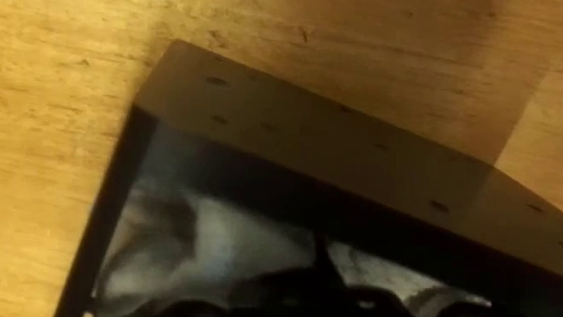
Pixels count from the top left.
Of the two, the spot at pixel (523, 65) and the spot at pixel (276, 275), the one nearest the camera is the spot at pixel (276, 275).
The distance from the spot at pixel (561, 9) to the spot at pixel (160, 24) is 14.7 centimeters.
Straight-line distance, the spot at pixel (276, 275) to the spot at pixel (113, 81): 13.1 centimeters.
